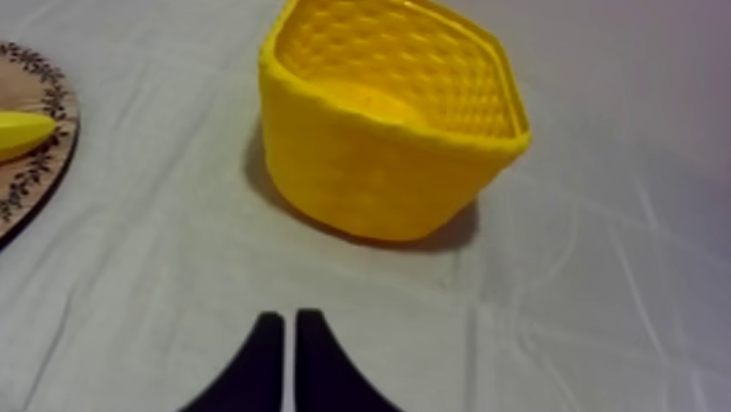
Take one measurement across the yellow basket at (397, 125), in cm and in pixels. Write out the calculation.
Actual size ~ 15.6 cm
Edges: (262, 54), (497, 172)
Size in pixels = sqrt((497 - 262)**2 + (172 - 54)**2) = 263 px
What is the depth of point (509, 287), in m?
0.366
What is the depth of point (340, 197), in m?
0.330
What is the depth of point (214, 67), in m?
0.462
